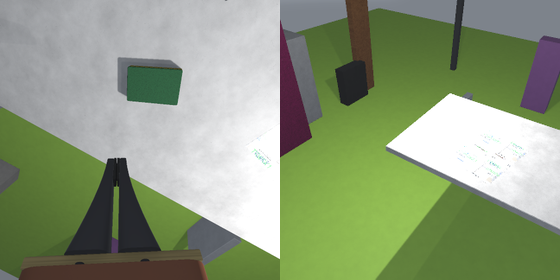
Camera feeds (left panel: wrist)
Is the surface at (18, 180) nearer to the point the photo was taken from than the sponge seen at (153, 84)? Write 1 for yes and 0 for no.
0
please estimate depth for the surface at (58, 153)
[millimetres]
1738 millimetres
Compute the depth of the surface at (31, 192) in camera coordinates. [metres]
2.084 metres
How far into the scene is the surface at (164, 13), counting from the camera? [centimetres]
35.3 centimetres
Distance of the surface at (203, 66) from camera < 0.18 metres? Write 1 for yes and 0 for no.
0
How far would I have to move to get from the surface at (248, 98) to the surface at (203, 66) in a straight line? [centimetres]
11.5 centimetres
